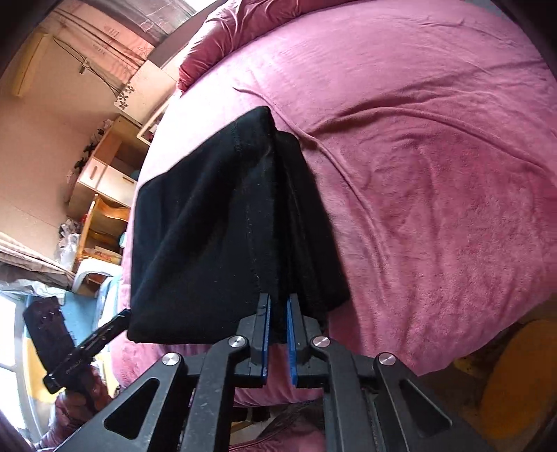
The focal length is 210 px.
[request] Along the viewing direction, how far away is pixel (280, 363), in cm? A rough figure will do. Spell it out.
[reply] seventeen centimetres
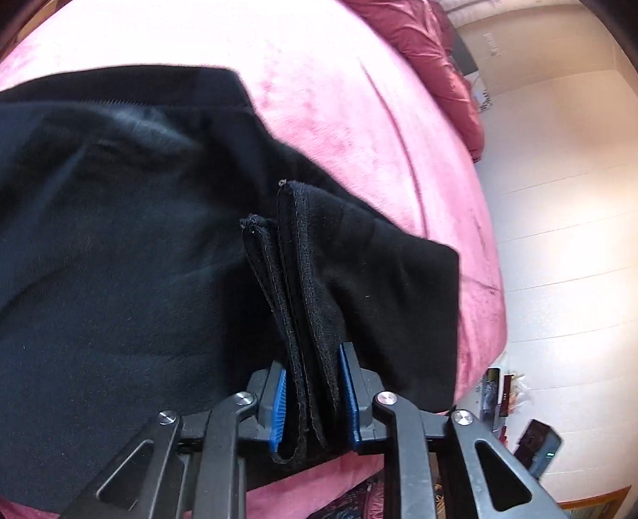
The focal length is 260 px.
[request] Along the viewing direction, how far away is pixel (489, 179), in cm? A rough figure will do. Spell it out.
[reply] one hundred sixty-two centimetres
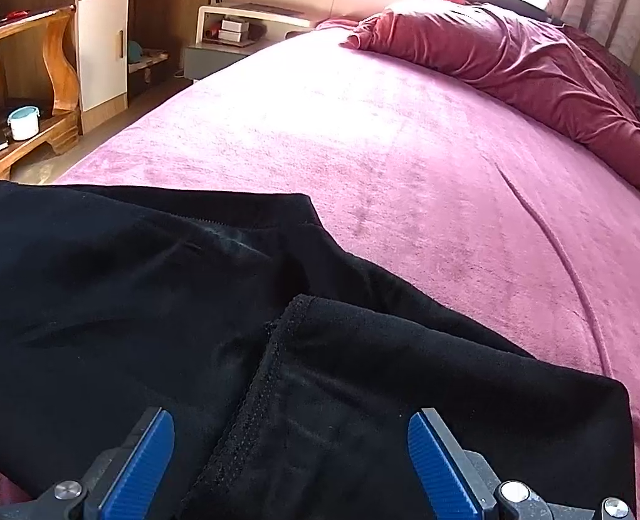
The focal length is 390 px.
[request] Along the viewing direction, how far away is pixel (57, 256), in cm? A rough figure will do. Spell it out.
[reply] twenty-one centimetres
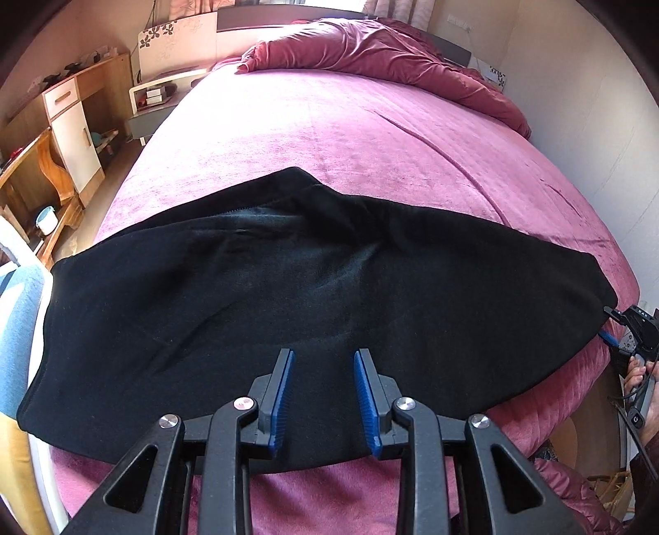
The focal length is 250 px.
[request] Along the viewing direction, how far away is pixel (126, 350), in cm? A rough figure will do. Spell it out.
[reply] fourteen centimetres
